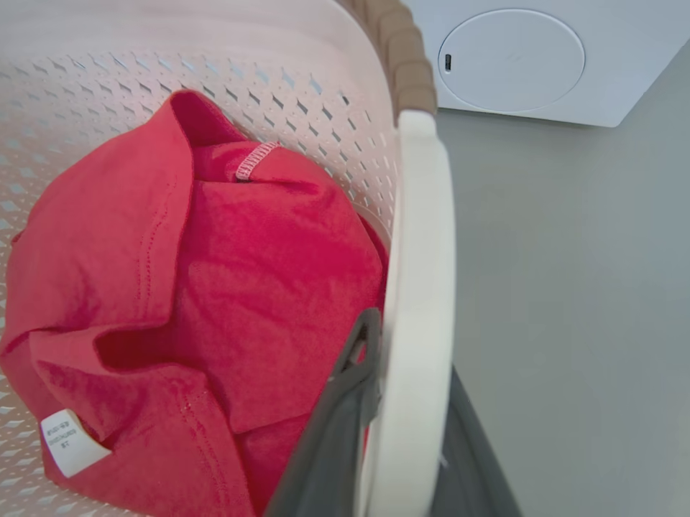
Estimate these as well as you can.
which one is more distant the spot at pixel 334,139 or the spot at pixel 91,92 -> spot at pixel 91,92
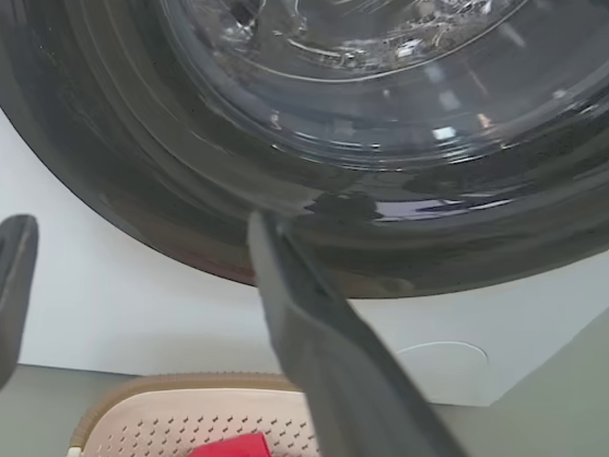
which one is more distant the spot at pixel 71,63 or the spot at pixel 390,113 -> spot at pixel 390,113
